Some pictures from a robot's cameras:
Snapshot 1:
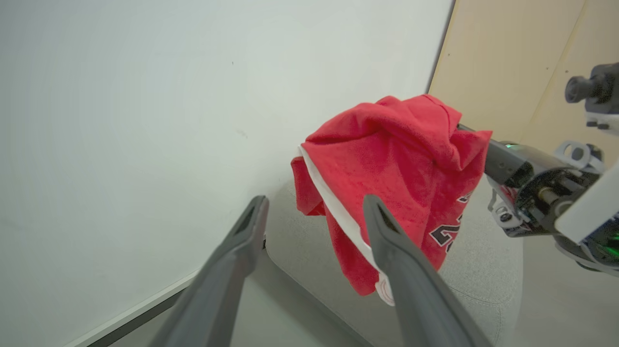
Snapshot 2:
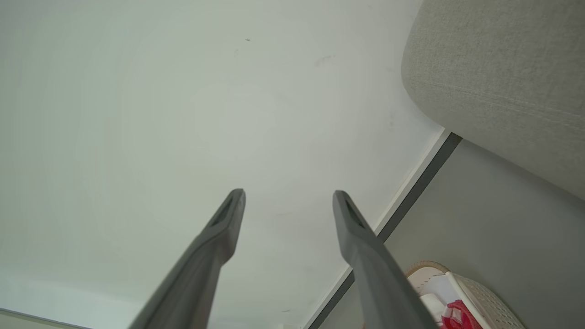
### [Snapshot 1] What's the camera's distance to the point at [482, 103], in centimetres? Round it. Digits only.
117

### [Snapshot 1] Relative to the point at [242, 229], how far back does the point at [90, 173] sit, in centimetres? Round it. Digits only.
30

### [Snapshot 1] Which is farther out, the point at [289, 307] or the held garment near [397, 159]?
point at [289, 307]

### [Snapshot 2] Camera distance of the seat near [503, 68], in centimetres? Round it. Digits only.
19

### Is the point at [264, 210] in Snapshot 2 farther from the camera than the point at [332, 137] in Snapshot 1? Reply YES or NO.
YES

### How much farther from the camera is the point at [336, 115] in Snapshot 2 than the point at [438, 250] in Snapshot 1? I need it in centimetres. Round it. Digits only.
36

